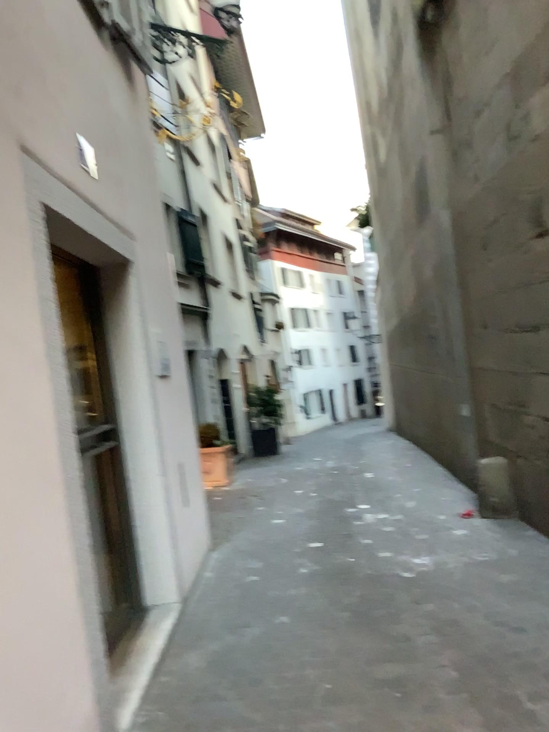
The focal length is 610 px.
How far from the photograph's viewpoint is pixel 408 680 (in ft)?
8.40

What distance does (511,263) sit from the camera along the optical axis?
4273 millimetres

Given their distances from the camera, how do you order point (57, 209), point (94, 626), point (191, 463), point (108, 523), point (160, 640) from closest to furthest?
1. point (94, 626)
2. point (57, 209)
3. point (160, 640)
4. point (108, 523)
5. point (191, 463)

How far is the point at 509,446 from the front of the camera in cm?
463

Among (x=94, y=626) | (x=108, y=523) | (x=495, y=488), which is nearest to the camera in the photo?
(x=94, y=626)

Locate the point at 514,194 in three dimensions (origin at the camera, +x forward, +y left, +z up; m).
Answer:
(4.17, -1.65, 1.12)

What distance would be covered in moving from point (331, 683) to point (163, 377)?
2137 millimetres

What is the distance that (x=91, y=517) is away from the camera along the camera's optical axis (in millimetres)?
3379

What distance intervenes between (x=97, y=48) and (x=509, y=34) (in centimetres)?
263

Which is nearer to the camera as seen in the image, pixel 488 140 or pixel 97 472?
pixel 97 472

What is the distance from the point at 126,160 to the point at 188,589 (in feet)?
9.04

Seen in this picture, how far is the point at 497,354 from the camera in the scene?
465 centimetres

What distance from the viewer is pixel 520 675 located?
2.50 meters

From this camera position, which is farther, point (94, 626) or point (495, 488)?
point (495, 488)

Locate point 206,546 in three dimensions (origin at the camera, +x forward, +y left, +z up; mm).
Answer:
(4633, 511, -1429)

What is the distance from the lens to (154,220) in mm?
4457

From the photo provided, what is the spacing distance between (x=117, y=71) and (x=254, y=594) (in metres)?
3.41

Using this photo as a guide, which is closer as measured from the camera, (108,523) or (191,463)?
(108,523)

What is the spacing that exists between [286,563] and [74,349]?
2.12m

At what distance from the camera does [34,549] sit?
1790 mm

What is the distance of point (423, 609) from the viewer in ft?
10.7

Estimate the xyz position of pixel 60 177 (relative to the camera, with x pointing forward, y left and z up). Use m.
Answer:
(2.51, 0.88, 0.74)

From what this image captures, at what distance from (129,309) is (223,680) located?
6.75 ft
